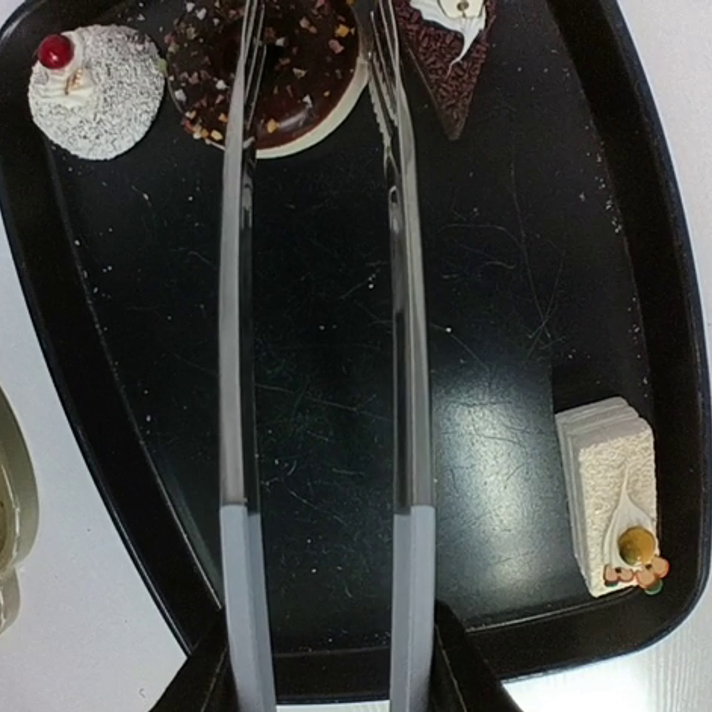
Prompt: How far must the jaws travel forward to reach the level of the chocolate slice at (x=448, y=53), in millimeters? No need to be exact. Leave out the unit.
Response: 97

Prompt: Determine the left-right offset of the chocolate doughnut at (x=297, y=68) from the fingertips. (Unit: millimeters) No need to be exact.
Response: left by 11

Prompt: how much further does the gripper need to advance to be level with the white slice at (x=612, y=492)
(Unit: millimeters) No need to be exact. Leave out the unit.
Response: 56

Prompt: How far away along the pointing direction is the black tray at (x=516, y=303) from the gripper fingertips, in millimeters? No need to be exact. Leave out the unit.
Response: 106

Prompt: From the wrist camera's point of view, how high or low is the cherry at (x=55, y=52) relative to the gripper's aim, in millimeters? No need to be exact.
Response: up by 124

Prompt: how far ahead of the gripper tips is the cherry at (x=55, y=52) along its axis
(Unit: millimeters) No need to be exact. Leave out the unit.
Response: 117

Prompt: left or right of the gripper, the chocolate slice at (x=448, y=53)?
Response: right

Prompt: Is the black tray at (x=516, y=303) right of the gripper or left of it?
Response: right

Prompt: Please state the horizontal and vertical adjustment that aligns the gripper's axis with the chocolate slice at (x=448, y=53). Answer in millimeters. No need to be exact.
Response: right by 34, up by 111

